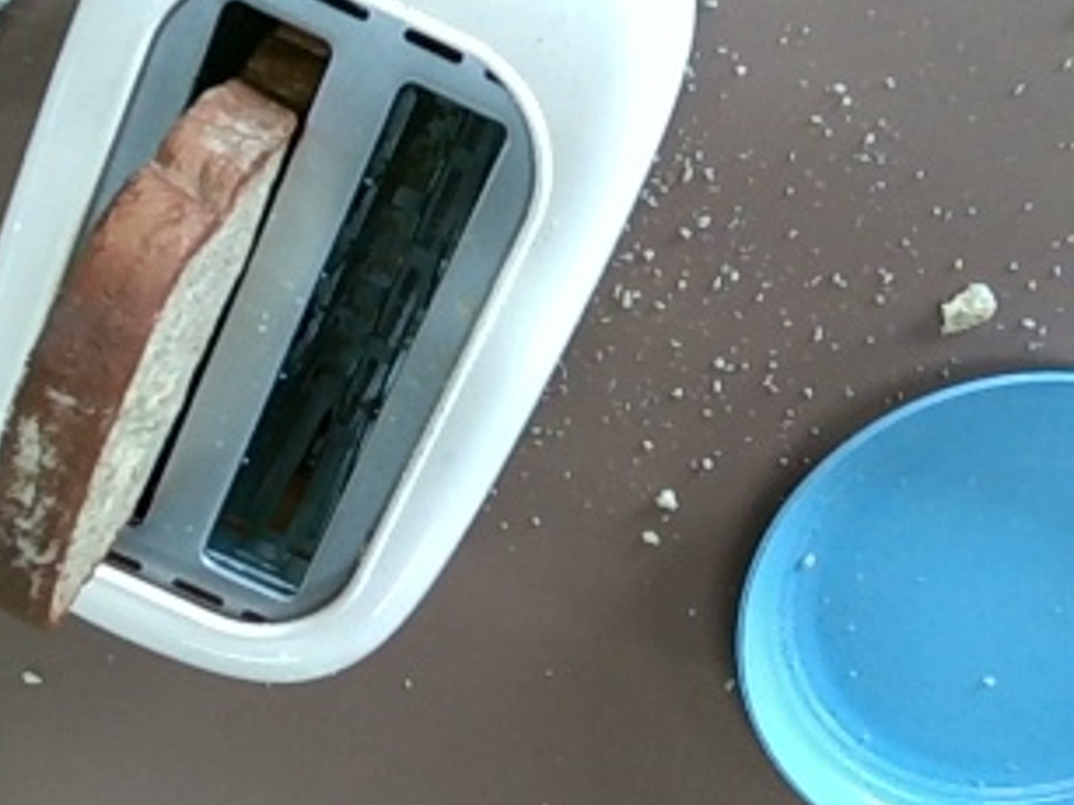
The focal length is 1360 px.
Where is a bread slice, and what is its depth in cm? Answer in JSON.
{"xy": [152, 281], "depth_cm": 23.8}
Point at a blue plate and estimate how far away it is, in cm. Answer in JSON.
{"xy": [1037, 607], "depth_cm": 48.0}
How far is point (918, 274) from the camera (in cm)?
45.2
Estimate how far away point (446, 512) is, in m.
0.321
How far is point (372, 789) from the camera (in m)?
0.539
